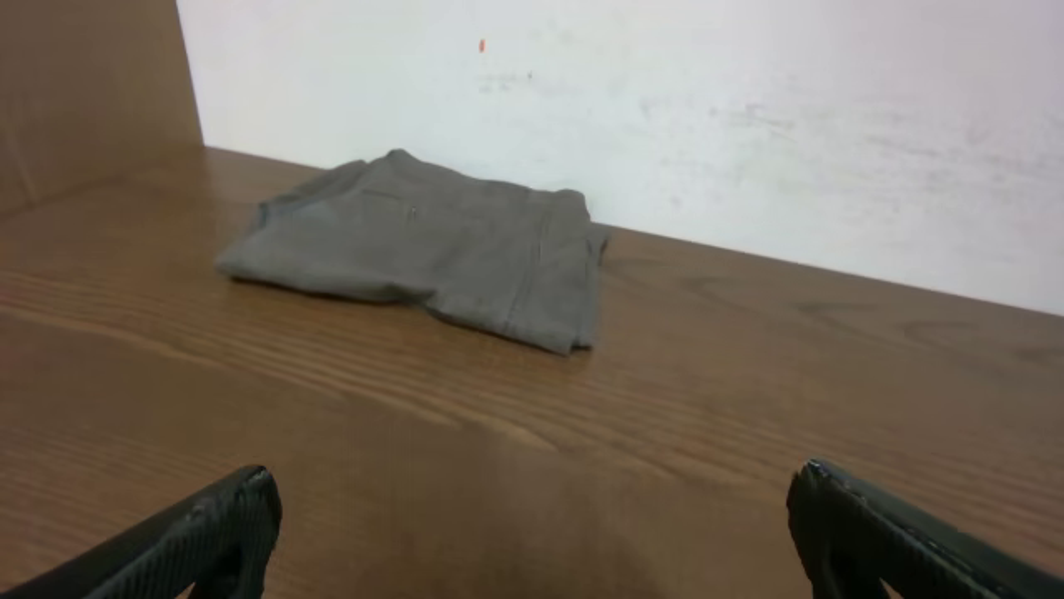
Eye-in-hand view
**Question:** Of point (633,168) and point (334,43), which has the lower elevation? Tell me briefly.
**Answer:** Point (633,168) is lower.

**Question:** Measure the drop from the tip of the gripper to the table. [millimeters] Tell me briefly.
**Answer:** The drop is 167 millimeters.

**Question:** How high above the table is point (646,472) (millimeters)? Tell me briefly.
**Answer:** It's 0 millimeters up.

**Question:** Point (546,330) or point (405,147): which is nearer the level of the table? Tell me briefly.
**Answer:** It's point (546,330).

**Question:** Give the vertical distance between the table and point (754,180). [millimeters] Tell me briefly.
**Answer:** It's 80 millimeters up.

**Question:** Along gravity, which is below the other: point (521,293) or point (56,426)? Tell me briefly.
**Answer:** It's point (56,426).

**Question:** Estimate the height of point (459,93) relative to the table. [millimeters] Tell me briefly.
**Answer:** Its height is 115 millimeters.

